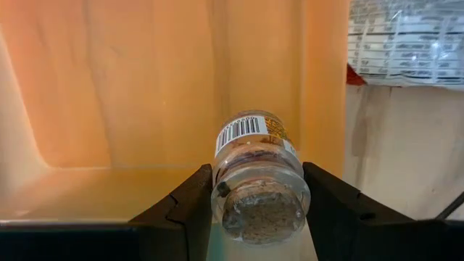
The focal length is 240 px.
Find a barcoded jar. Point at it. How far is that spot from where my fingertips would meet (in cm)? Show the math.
Where the fingertips would meet: pixel (255, 173), depth ~ 11.0 cm
Barcoded jar: pixel (259, 196), depth ~ 7.9 cm
Ahead = object depth - fingertip depth = 7.9 - 11.0 = -3.1 cm
Right of the fingertips ~ -0.1 cm
Down from the fingertips ~ 0.2 cm
Distance = sqrt(ahead**2 + right**2 + down**2) = sqrt((-3.1)**2 + (-0.1)**2 + 0.2**2) = 3.1 cm
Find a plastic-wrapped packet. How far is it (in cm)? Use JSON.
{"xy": [407, 32], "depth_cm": 11.6}
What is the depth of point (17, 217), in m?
0.149
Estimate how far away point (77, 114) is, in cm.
19.7
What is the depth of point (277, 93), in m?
0.178
